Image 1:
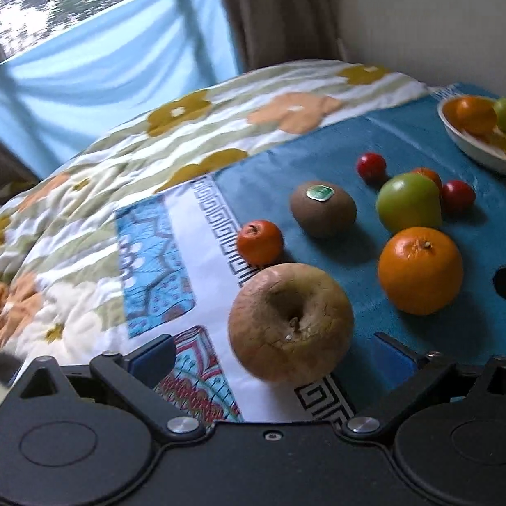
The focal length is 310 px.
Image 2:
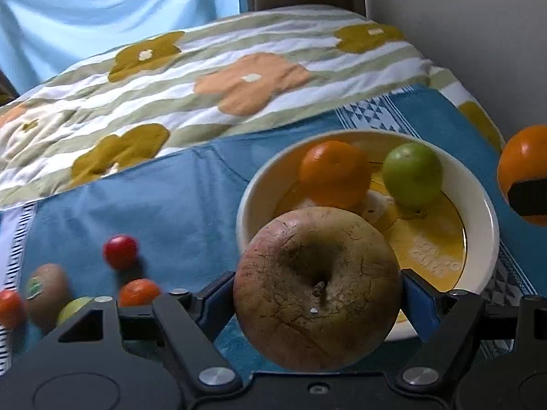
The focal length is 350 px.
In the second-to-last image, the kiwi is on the right.
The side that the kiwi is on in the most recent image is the left.
